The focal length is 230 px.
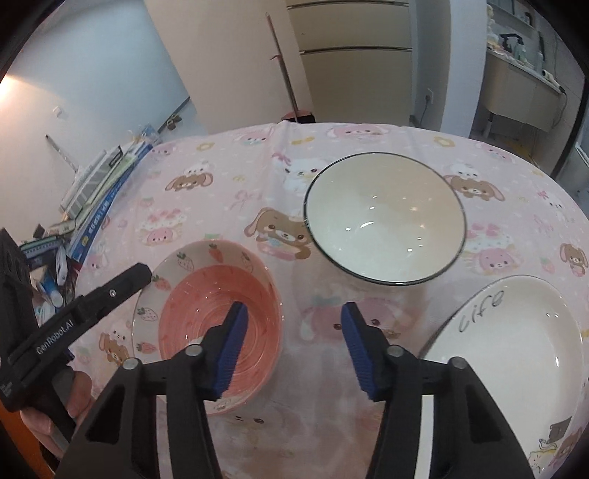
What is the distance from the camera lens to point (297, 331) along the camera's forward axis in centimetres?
16.9

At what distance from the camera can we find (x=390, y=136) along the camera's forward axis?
0.27m

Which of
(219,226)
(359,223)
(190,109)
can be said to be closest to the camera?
(359,223)

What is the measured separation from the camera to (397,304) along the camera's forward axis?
162 mm

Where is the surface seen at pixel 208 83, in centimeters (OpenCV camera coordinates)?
(-59.7, -115.0, 119.0)

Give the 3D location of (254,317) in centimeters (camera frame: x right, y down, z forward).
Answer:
(-3.1, 5.5, 17.2)

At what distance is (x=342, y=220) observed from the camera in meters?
0.17

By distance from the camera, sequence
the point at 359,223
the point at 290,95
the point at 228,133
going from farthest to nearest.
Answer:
1. the point at 290,95
2. the point at 228,133
3. the point at 359,223

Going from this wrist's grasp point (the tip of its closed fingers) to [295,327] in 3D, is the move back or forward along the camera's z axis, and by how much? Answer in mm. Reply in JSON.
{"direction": "forward", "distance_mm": 42}

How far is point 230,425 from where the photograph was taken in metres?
0.13

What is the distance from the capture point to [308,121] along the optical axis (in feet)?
4.18

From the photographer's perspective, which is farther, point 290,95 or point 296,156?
point 290,95

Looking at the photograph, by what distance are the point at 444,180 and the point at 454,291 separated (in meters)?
0.09

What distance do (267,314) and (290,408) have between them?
76 mm

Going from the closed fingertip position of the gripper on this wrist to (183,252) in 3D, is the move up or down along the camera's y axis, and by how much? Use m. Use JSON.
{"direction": "up", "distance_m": 0.033}

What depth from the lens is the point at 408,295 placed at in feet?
0.54

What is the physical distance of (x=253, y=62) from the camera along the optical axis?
1.01 meters

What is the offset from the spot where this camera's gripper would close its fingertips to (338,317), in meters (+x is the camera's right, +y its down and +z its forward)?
(0.033, 0.017, 0.038)

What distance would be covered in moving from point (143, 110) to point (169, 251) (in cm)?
294.2

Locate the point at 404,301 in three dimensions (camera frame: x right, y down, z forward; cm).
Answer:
(8.9, 4.2, 16.3)

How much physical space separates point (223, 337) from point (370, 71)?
113.8 cm

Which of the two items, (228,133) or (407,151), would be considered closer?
(407,151)

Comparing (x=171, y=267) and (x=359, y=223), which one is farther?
(x=359, y=223)

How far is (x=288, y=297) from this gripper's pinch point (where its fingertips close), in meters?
0.06

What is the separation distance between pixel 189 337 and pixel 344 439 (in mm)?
150

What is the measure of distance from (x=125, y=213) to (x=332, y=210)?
35.2 centimetres

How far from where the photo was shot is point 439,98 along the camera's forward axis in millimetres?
892
